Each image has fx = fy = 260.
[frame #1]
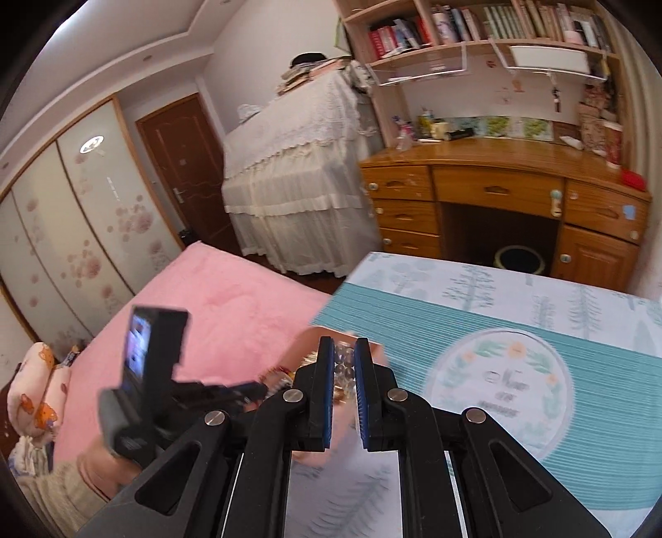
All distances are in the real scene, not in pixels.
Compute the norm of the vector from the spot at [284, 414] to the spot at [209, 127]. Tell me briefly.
It's about 3.52m.

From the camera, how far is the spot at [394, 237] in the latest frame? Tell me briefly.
Its depth is about 1.22m.

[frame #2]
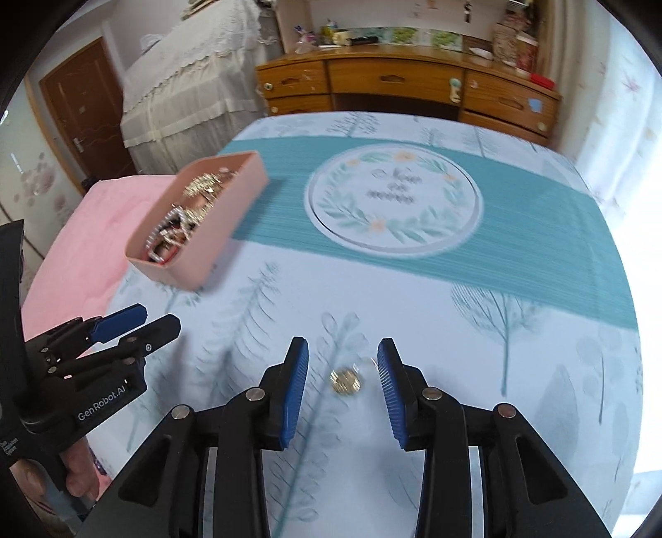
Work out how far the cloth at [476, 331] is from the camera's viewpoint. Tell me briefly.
That's 0.18m.

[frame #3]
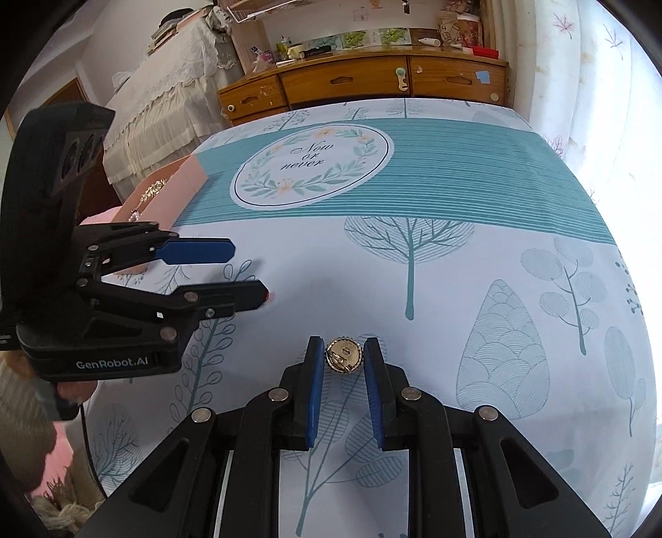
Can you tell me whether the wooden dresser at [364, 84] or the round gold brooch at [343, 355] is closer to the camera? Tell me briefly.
That's the round gold brooch.

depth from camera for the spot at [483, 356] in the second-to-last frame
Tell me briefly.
About 0.17m.

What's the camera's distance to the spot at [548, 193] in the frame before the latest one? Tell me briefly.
Estimated at 0.25m.

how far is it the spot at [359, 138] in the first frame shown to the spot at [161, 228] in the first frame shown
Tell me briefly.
Approximately 2.11m.

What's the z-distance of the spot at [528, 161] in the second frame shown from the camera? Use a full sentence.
The spot at [528, 161] in the second frame shown sits about 0.29m away.

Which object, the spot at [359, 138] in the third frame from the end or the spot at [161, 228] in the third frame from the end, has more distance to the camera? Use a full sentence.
The spot at [161, 228] in the third frame from the end is further away.

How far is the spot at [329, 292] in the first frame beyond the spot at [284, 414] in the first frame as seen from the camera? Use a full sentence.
The spot at [329, 292] in the first frame is 1.48m farther back.

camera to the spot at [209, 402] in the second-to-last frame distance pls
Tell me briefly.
It's 0.17m away.

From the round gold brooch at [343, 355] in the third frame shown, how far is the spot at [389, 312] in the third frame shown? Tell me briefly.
Around 0.04m, point to point.

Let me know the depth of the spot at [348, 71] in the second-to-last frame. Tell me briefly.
0.70m or so.

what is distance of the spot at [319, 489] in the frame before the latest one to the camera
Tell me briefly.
I'd say 0.13m.

